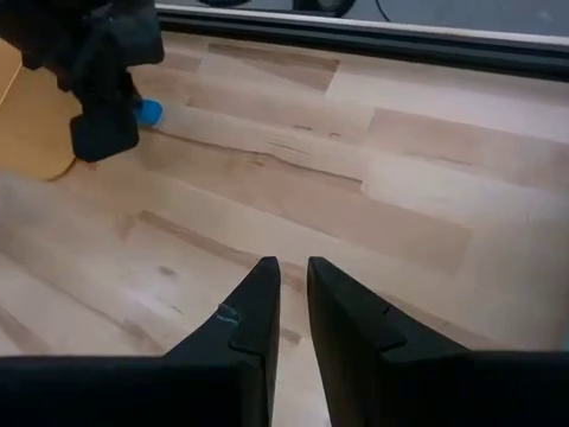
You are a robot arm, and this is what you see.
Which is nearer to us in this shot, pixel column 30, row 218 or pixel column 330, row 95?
pixel column 330, row 95
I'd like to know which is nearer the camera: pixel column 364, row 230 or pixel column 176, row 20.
pixel column 364, row 230
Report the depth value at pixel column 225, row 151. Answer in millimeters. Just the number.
412
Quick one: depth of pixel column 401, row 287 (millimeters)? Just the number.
314
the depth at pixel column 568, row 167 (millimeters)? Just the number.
302
